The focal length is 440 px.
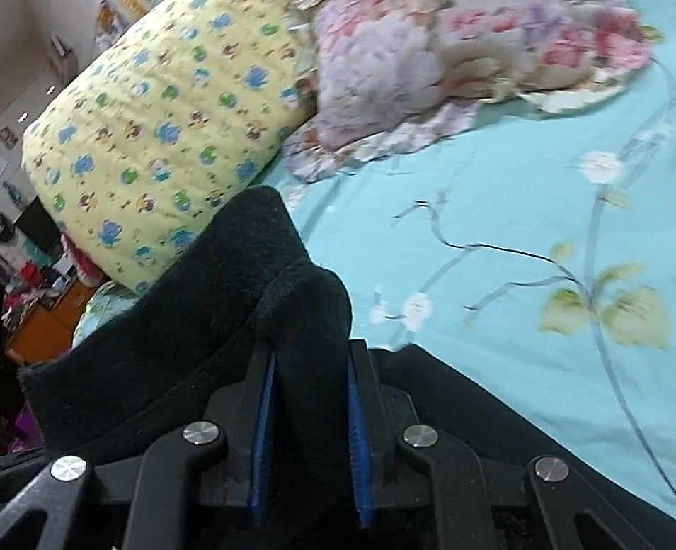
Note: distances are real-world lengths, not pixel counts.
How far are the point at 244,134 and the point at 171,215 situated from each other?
6.09 inches

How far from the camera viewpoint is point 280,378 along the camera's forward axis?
10.8 cm

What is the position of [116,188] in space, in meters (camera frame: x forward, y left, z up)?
(0.554, 0.314, 0.120)

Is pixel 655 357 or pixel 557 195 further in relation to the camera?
pixel 557 195

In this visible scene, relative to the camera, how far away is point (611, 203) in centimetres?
23.6

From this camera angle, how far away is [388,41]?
42.5 centimetres

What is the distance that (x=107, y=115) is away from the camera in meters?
0.565

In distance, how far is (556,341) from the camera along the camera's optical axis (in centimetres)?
21.8

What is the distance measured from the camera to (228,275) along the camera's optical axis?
118 mm

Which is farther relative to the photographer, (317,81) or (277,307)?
(317,81)

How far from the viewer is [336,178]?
0.518 meters

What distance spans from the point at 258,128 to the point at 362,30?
0.692 feet

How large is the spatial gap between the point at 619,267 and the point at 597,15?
0.243 meters

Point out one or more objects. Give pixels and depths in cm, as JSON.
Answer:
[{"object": "pants", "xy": [227, 310], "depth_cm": 11.8}]

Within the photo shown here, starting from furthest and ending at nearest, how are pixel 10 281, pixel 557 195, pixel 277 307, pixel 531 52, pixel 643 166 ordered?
pixel 10 281
pixel 531 52
pixel 557 195
pixel 643 166
pixel 277 307

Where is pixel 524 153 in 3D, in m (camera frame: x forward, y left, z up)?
(0.318, -0.152, 0.094)

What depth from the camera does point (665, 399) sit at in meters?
0.154

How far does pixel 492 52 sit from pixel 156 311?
368mm
